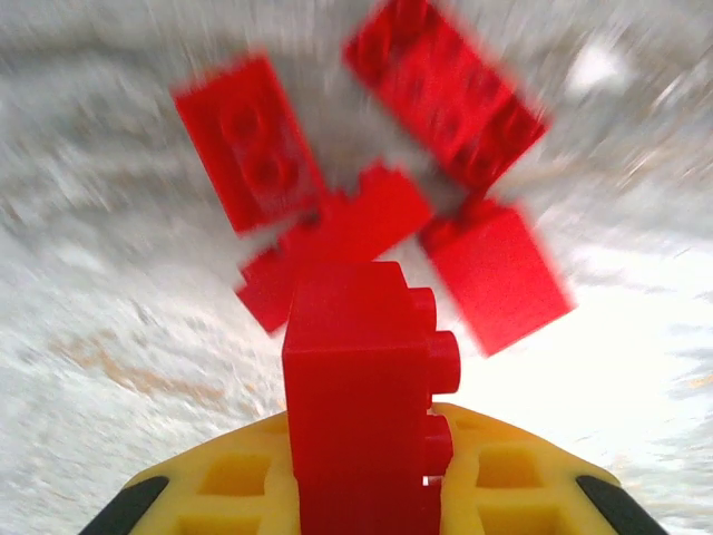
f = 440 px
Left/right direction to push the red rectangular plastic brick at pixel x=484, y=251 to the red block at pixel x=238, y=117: left.
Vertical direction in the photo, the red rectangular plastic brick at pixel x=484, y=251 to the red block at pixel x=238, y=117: up.
